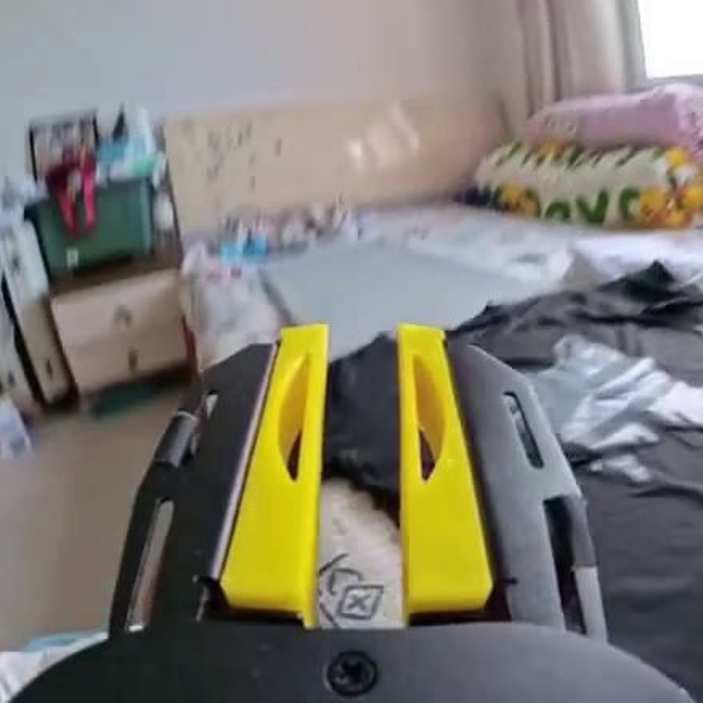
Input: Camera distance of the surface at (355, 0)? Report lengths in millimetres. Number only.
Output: 2234
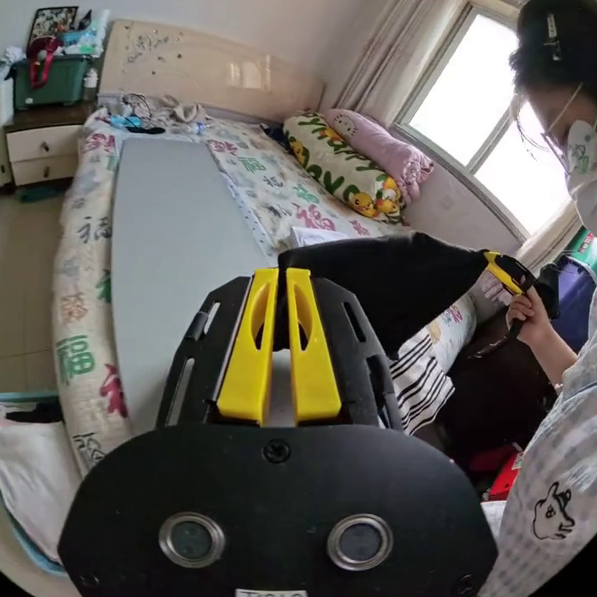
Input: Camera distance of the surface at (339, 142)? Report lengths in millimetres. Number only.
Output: 1600
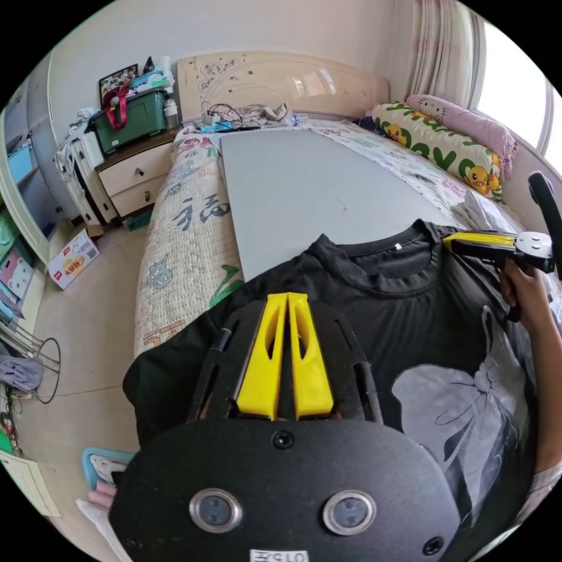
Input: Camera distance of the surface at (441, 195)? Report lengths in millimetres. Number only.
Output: 470
